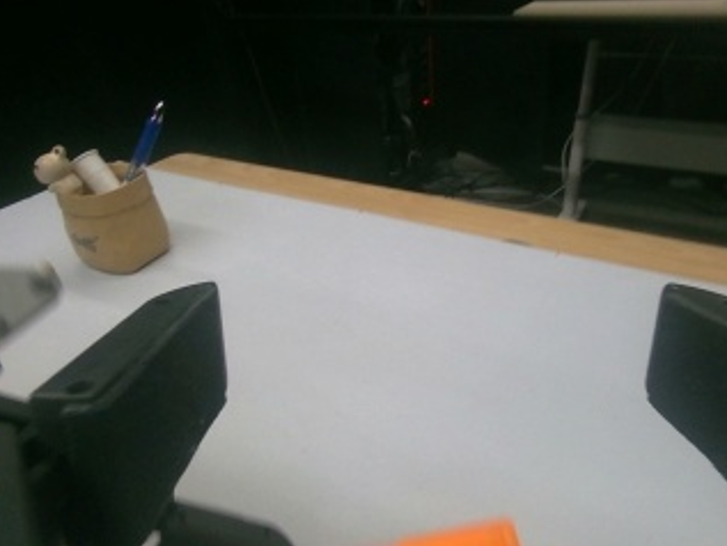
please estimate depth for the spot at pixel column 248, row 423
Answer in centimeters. 29.3 centimeters
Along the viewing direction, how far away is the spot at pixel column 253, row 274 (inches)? 17.0 inches
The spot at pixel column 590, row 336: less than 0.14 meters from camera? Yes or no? no
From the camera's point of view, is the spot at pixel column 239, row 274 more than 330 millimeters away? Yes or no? yes
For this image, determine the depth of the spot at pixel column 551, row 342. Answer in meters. 0.326 meters
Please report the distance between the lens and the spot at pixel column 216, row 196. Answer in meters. 0.577 meters
